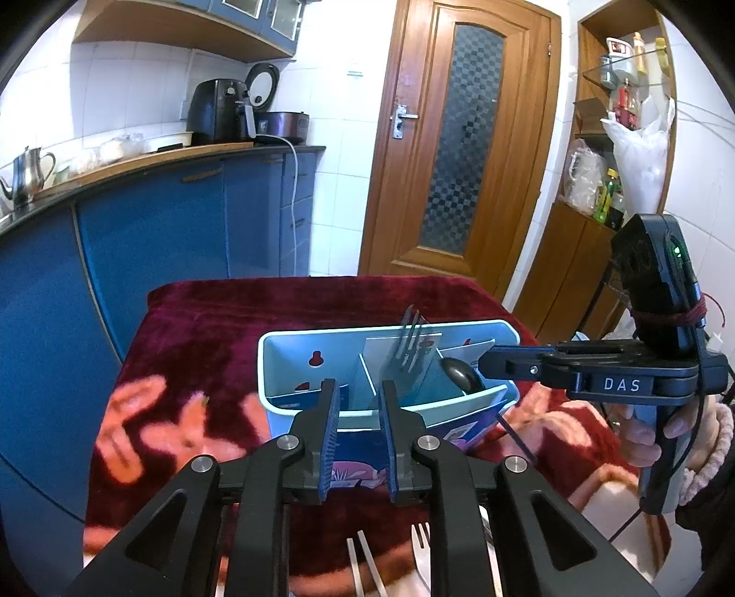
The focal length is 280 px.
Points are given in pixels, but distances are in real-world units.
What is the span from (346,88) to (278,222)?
789 millimetres

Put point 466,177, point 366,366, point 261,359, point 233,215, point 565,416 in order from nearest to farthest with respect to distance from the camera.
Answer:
point 261,359 → point 366,366 → point 565,416 → point 233,215 → point 466,177

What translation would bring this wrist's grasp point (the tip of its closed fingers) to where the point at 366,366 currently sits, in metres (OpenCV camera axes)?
(0.004, 0.003, 0.070)

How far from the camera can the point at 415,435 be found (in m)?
0.083

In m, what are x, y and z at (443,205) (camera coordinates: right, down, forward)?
(0.417, -0.548, 1.322)

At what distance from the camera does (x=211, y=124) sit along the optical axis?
0.745 m

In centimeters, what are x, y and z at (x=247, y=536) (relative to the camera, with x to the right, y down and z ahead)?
(-2.4, 4.7, 4.3)

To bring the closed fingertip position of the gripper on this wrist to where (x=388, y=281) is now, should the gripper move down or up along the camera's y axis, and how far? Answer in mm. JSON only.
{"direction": "up", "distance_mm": 92}

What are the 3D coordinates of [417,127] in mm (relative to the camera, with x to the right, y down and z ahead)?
(268, -888, 1122)

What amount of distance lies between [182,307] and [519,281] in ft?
5.090

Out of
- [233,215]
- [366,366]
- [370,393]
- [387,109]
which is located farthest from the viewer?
[387,109]

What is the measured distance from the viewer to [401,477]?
0.218ft

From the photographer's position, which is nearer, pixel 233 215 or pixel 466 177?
pixel 233 215

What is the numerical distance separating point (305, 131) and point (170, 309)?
119.8cm

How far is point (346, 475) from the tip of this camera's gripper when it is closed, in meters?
0.082

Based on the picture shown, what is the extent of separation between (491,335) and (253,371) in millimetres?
235

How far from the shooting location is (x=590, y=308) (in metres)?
0.493

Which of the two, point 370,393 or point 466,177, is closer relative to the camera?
point 370,393

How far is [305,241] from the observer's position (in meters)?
1.492

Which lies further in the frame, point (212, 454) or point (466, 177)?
point (466, 177)

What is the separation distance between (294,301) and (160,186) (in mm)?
434

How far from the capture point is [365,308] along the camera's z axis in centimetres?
40.6

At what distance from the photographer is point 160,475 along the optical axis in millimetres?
169

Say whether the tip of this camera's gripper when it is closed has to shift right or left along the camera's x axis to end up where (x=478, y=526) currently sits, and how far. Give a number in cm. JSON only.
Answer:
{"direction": "right", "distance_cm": 2.6}

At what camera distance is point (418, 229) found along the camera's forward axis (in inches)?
55.37

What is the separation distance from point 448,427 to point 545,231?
54.91 inches

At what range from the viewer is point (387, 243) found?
147.6 cm
